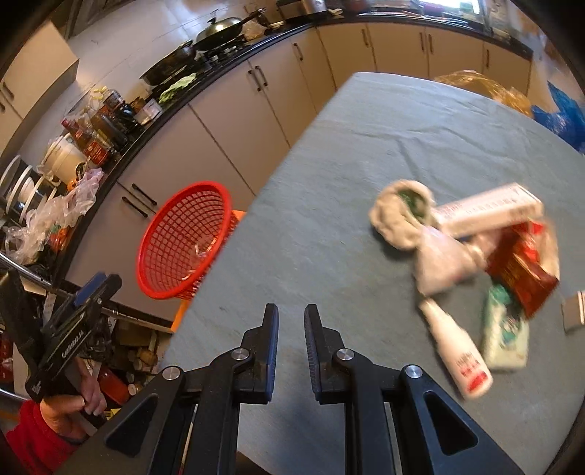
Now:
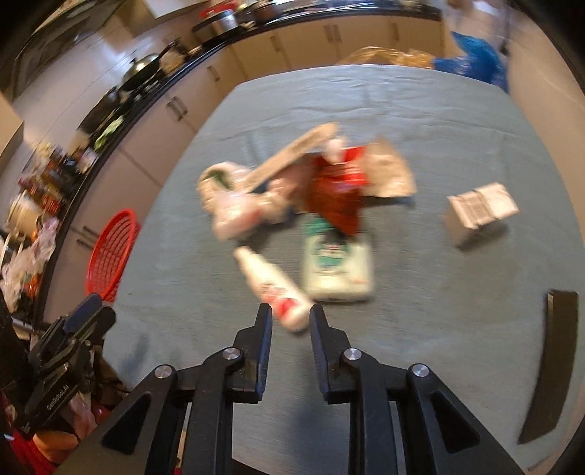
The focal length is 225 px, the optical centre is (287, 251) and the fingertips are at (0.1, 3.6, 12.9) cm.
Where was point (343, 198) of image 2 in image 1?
[540, 284]
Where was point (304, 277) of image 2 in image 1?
[486, 347]
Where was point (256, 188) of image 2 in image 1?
[463, 237]
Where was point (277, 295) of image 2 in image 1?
[473, 368]
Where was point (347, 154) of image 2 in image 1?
[534, 228]
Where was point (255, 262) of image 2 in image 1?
[451, 326]
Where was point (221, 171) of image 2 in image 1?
[418, 195]
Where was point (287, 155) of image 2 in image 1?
[505, 216]
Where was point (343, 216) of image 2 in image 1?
[531, 299]
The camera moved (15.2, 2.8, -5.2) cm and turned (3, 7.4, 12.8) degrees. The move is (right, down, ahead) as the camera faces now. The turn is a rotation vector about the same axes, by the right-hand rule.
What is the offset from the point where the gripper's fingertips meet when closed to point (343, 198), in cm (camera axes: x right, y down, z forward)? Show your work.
In image 1: (540, 284)
Lens distortion: too large to triangulate
Depth by eye ≈ 16.8 cm
Right of the camera ≈ 4.4 cm
Down from the camera ≈ -4.2 cm
Offset = (right, down, depth) - fingertips = (4.4, -4.2, 16.8) - (0.1, 3.6, 12.9) = (4.3, -7.8, 3.9) cm
Would the fingertips close on that exact spot? no
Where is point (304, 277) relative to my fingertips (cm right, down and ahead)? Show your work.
In image 1: (486, 347)
Lens distortion: too large to triangulate
Depth by eye ≈ 18.8 cm
Right of the camera = (x - centre x) * depth / focal length = (304 - 287) * 18.8 / 225 = 1.4 cm
Down from the camera = (y - centre y) * depth / focal length = (277 - 251) * 18.8 / 225 = 2.2 cm
Offset = (right, down, depth) - fingertips = (1.4, 2.2, 18.8) - (0.1, 3.6, 12.9) = (1.3, -1.4, 5.9) cm
Would the fingertips close on that exact spot? no
